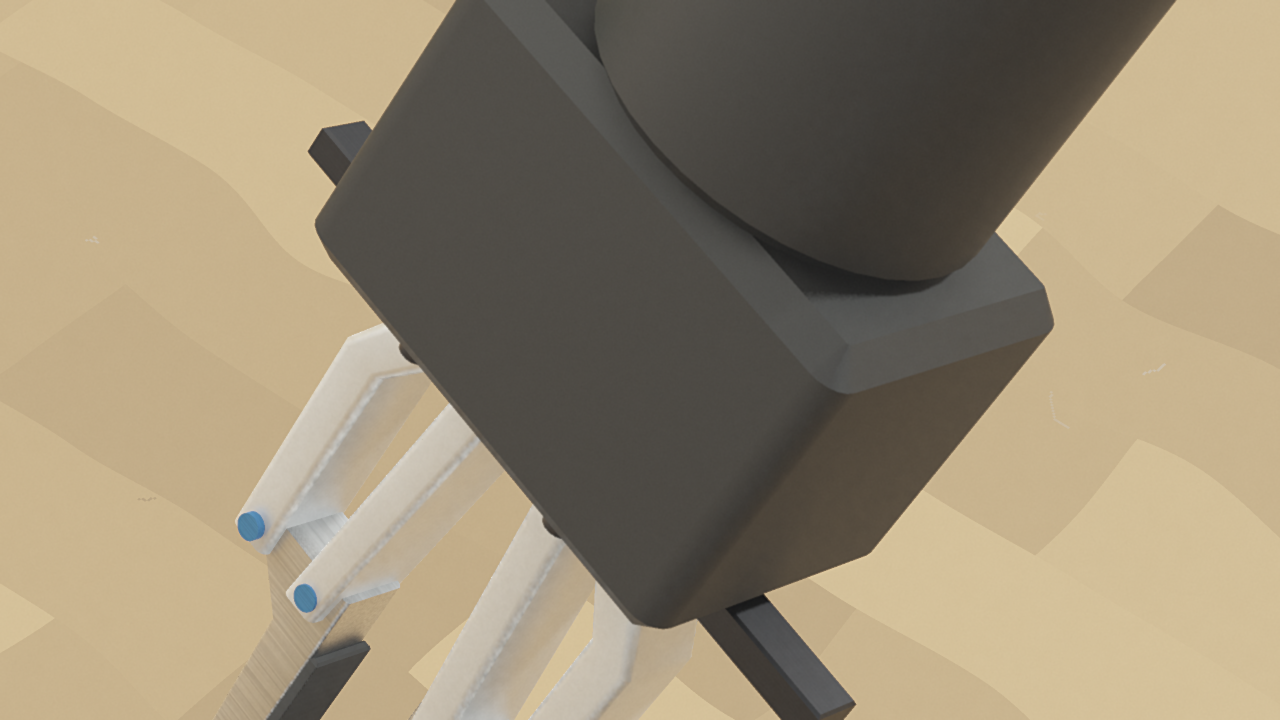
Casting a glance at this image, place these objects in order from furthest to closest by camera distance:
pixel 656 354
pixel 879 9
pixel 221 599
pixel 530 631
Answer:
1. pixel 221 599
2. pixel 530 631
3. pixel 656 354
4. pixel 879 9

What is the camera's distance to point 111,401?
1018mm

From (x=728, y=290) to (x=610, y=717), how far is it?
87 mm

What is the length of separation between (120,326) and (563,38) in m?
0.539

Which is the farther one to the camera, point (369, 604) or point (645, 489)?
point (369, 604)

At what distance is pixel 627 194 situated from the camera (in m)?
0.507

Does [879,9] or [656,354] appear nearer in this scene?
[879,9]

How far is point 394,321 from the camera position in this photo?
1.763 feet

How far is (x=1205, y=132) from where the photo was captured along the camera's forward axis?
1.091 meters

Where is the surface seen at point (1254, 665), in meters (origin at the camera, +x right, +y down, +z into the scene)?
(0.156, 0.077, 0.964)

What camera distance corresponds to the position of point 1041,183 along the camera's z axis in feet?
3.531

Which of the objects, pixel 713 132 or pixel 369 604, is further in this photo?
pixel 369 604

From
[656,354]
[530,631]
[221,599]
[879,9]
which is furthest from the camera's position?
[221,599]

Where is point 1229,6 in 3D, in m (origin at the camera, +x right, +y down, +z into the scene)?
(0.175, -0.105, 1.126)

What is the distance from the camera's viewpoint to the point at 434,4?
1122mm

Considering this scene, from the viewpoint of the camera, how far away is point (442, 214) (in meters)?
0.528

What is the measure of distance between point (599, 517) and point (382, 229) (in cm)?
5.3

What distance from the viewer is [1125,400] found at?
1.022 meters

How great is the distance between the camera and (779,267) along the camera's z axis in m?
0.499

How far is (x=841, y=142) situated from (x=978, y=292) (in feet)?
0.141

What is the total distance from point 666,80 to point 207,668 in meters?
0.490

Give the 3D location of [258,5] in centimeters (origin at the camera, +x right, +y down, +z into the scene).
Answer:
(-11.2, -10.5, 112.1)

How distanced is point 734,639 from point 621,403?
0.045 m
